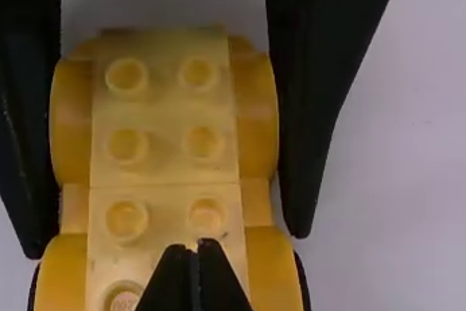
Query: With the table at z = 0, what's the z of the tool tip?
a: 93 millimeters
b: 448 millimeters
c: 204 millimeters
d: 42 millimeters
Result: d
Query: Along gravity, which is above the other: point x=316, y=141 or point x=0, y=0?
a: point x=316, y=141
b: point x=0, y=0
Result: b
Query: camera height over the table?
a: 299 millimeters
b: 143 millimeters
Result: b
